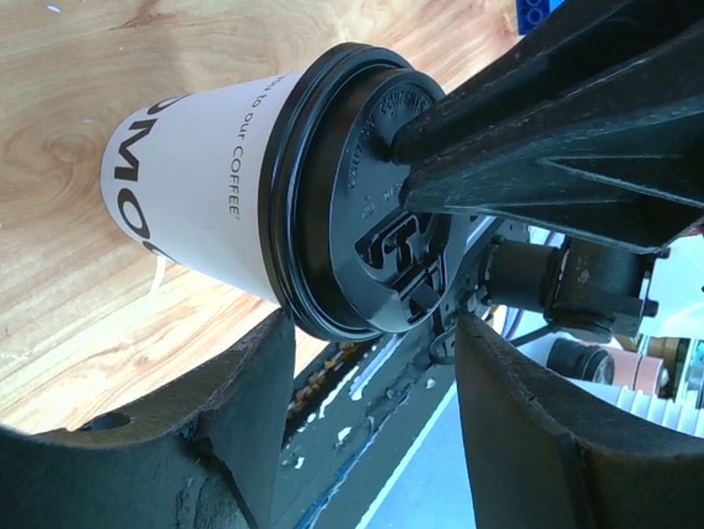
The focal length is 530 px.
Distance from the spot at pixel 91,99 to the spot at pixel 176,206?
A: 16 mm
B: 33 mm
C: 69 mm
C
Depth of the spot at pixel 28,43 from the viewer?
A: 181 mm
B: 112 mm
A
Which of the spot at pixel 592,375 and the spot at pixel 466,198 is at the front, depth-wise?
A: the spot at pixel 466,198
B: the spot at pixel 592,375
A
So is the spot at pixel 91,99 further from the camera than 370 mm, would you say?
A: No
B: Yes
A
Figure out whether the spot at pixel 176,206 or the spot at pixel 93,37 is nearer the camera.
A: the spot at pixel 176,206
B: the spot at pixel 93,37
A
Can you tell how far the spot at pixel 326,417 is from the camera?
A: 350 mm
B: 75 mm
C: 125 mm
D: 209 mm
A
